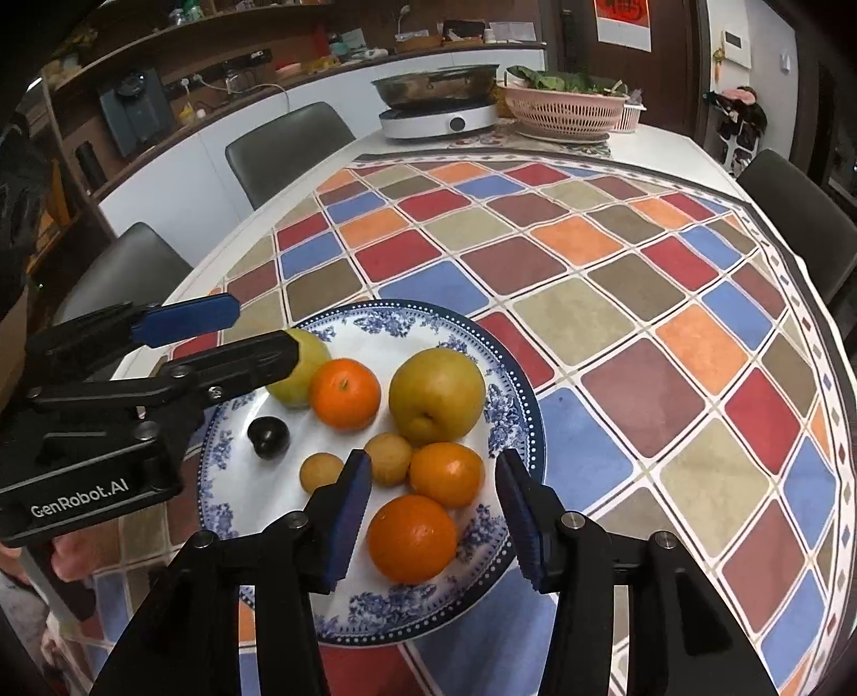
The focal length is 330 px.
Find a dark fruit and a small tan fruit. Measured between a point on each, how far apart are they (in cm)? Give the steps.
Dark fruit: pixel (269, 433), depth ≈ 17.4 cm
Small tan fruit: pixel (388, 450), depth ≈ 15.6 cm
Difference in the image plane ≈ 7.4 cm
Depth difference = 17.4 - 15.6 = 1.8 cm
Straight-line distance = sqrt(difference in the image plane^2 + depth difference^2) = sqrt(7.4^2 + 1.8^2) = 7.6 cm
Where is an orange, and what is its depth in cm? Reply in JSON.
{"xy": [412, 535], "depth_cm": 11.8}
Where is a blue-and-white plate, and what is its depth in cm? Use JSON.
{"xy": [245, 491], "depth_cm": 17.2}
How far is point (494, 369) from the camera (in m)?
0.187
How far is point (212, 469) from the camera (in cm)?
17.7
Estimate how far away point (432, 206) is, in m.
0.346
